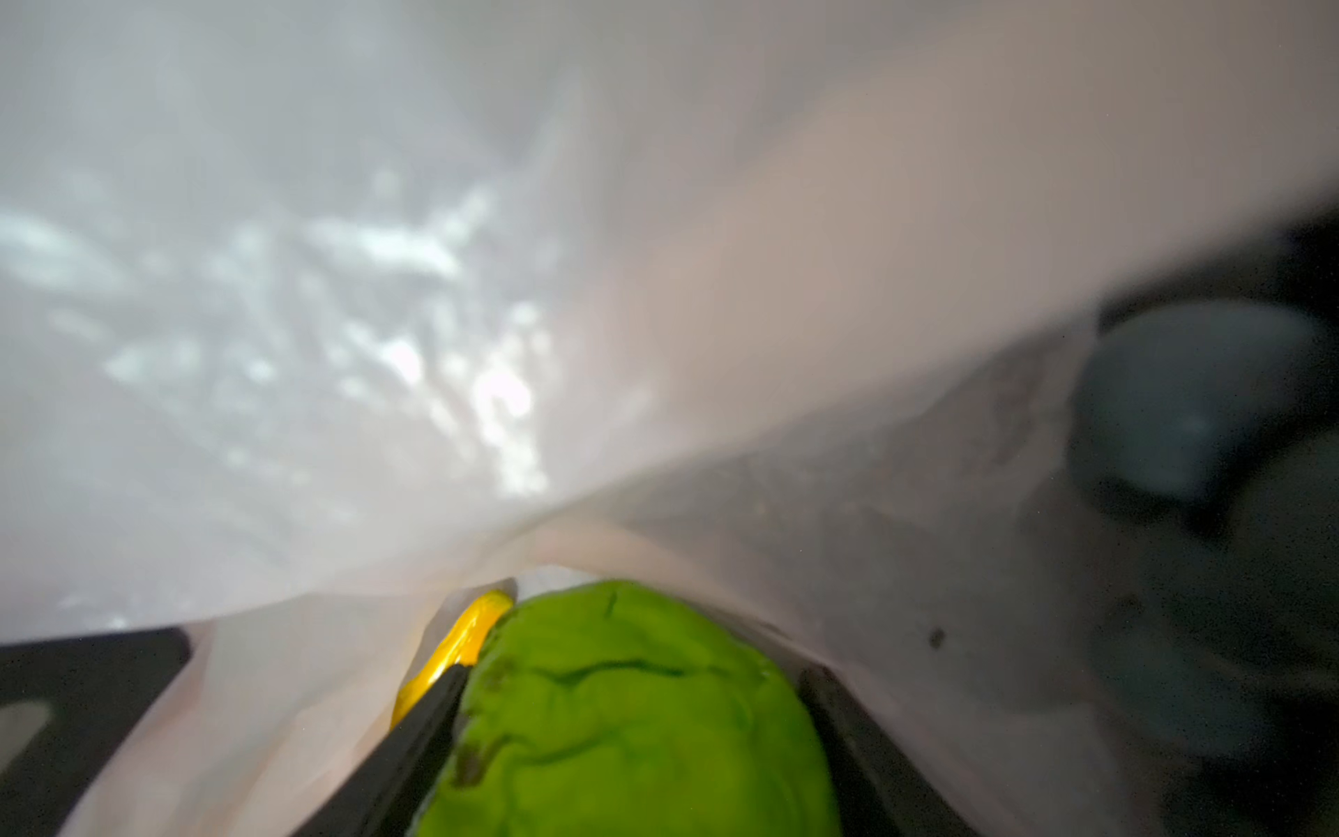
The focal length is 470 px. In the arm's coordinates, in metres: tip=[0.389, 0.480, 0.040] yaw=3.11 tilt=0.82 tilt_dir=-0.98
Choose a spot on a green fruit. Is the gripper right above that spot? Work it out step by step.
Green fruit: pixel (636, 732)
Where the gripper would land: (634, 687)
Offset right in the picture ~ 0.015 m
Offset up in the picture ~ 0.003 m
Picture right, in the arm's axes = (cos(yaw), sin(yaw)) = (cos(3.11), sin(3.11)) = (-1.000, 0.032)
Picture up, in the arm's axes = (-sin(yaw), cos(yaw)) = (-0.032, -1.000)
Move = offset right * picture right + offset up * picture up = 0.015 * (-1.000, 0.032) + 0.003 * (-0.032, -1.000) = (-0.015, -0.003) m
Goal = tip + move = (0.389, 0.480) + (-0.015, -0.003) = (0.374, 0.477) m
Distance to move = sqrt((-0.015)**2 + (-0.003)**2) = 0.015 m
Lined up (within 0.02 m)? 0.015 < 0.02, so yes
